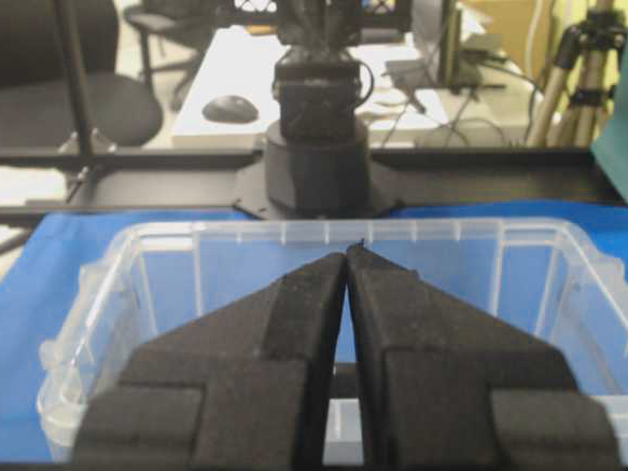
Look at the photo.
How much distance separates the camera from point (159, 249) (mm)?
Roughly 504mm.
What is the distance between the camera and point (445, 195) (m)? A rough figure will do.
I'd estimate 0.87m.
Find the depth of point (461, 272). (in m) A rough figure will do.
Depth: 0.51m.
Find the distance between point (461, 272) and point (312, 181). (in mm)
It's about 331mm.
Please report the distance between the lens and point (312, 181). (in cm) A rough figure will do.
Maybe 81cm.
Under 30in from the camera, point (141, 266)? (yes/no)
yes
